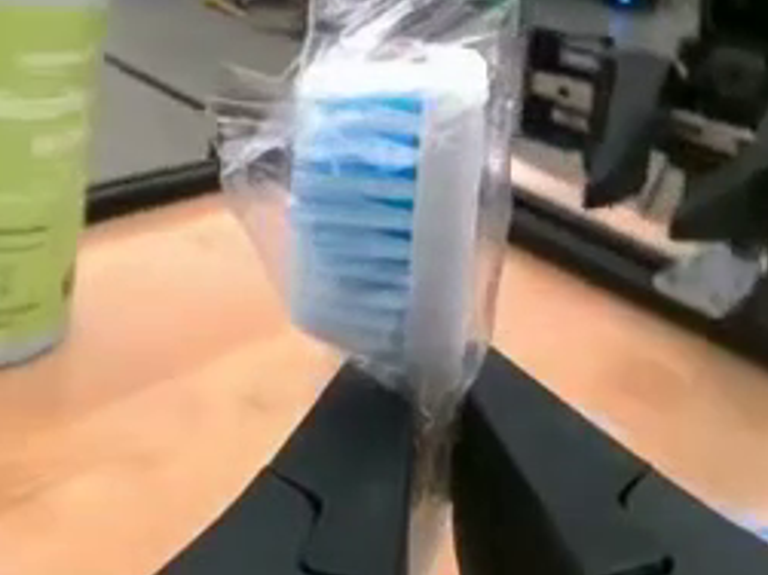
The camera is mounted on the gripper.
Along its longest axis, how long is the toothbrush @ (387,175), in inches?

1.2 in end to end.

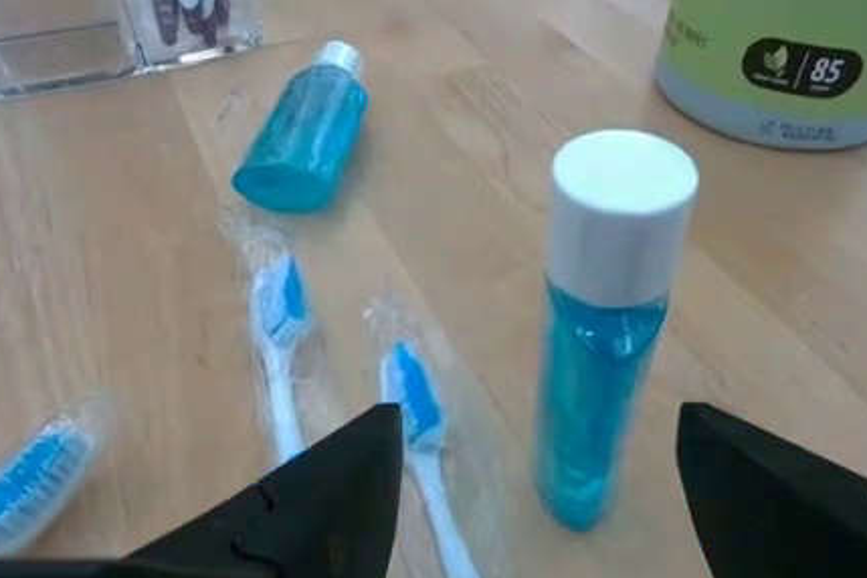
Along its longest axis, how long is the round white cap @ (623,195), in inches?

1.1 in end to end.

